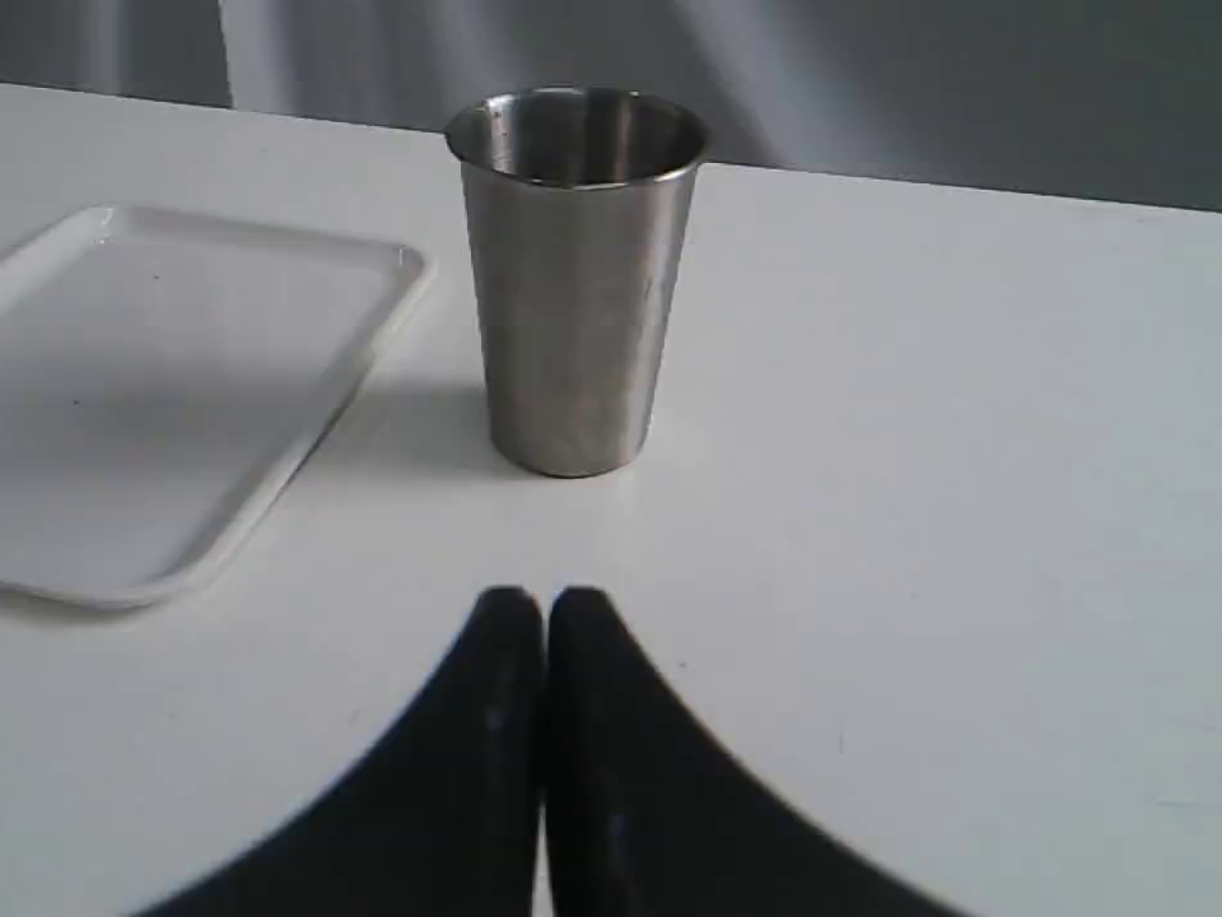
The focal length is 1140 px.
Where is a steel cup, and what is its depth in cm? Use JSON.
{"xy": [572, 275], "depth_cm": 37.0}
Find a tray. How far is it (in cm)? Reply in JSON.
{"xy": [61, 395], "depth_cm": 45.7}
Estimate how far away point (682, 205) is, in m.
0.372
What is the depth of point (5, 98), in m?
0.731
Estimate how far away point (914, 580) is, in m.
0.386
